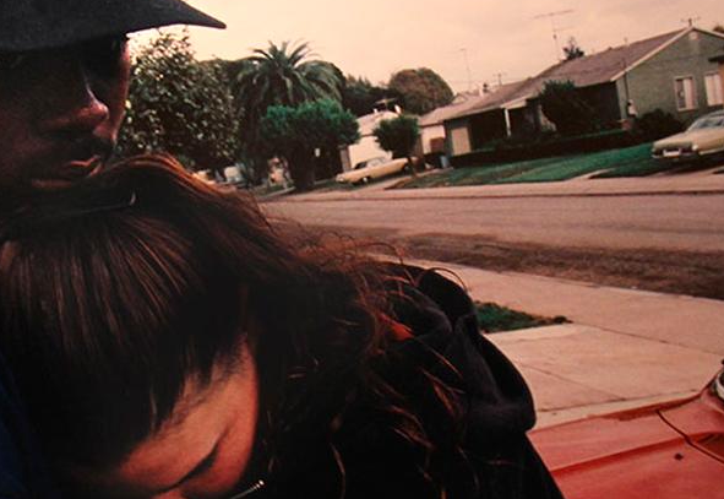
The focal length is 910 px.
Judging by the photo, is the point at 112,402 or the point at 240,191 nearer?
the point at 112,402

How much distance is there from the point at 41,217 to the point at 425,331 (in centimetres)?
44

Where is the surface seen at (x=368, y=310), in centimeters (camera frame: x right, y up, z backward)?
(1, -7, -103)

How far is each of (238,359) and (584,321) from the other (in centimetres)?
887

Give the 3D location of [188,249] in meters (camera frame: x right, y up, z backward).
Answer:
(-0.18, 0.00, -0.94)

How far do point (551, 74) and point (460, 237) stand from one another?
3150 centimetres

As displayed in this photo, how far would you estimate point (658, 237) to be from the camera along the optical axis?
14.8 metres

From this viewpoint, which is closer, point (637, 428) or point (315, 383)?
point (315, 383)

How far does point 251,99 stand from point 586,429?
8.11 metres

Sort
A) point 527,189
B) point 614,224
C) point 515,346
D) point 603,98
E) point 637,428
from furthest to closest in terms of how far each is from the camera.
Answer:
point 603,98
point 527,189
point 614,224
point 515,346
point 637,428

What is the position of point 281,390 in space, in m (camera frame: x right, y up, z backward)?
(-0.09, -0.15, -0.97)

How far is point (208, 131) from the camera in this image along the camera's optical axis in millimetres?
7628

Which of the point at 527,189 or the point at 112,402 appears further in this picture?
the point at 527,189

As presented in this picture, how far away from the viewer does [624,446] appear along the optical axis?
90.1 inches

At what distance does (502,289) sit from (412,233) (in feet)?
29.4

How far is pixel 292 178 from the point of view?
1224cm

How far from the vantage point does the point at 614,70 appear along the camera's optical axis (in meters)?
42.6

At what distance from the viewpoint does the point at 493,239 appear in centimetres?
1816

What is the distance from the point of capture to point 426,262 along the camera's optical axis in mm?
13912

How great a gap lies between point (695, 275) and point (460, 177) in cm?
2874

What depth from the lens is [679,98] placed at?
42933 mm

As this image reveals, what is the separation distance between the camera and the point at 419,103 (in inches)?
2603

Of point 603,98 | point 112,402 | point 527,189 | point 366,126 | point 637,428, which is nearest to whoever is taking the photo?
point 112,402
